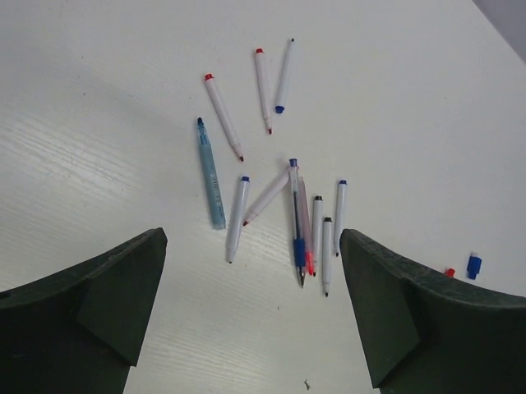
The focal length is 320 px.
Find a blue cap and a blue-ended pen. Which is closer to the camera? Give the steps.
Blue cap: at (475, 262), depth ≈ 47.1 cm
Blue-ended pen: at (205, 148), depth ≈ 29.6 cm
Compare the depths: 29.6 < 47.1
Closer: blue-ended pen
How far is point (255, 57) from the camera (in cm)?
33.1
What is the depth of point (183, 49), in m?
0.298
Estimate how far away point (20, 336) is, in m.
0.064
